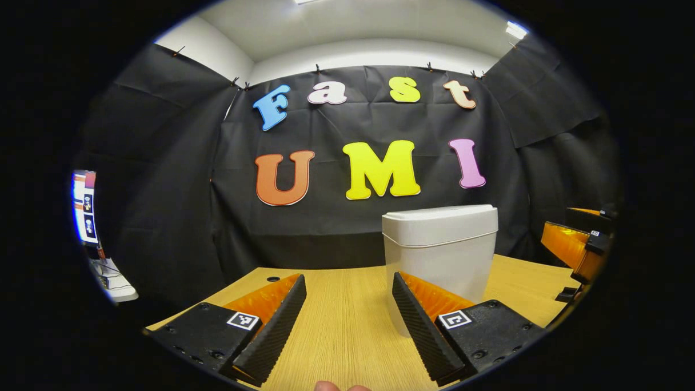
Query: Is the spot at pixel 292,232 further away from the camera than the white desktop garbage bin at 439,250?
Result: Yep.
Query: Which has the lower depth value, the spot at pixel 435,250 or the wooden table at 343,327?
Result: The spot at pixel 435,250 is closer.
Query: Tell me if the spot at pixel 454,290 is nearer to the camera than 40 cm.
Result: Yep.
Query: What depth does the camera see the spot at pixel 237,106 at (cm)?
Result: Around 83.8 cm.
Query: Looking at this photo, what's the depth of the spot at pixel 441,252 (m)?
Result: Its depth is about 0.227 m.
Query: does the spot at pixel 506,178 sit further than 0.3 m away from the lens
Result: Yep.
